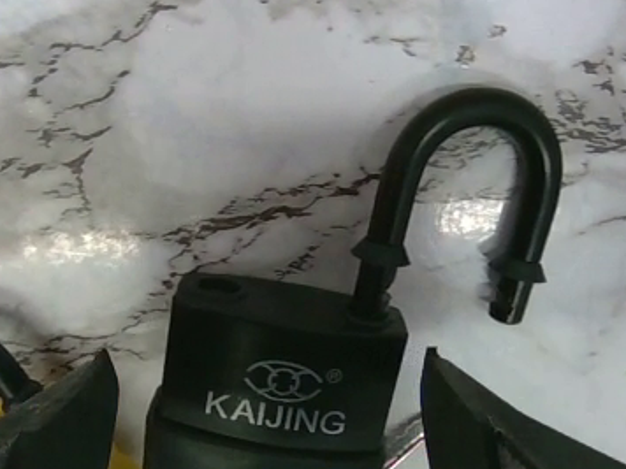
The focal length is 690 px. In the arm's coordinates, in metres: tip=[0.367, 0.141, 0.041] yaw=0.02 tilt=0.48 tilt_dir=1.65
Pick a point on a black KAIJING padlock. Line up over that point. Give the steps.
Black KAIJING padlock: pixel (268, 411)
Going straight down, the gripper lands at: (266, 378)
Gap right in the picture ≈ 0.000 m
Gap up in the picture ≈ -0.008 m
Picture right, in the arm's axes = (cos(yaw), sin(yaw)) = (cos(0.02), sin(0.02)) = (1.000, 0.020)
Picture up, in the arm's axes = (-sin(yaw), cos(yaw)) = (-0.020, 1.000)
Move = gap right × picture right + gap up × picture up = 0.000 × (1.000, 0.020) + (-0.008) × (-0.020, 1.000) = (0.000, -0.008) m
New position = tip + move = (0.367, 0.141) + (0.000, -0.008) = (0.367, 0.133) m
Length of the move = √(0.000² + (-0.008)²) = 0.008 m
Already lined up (within 0.02 m)? 0.008 < 0.02, so yes
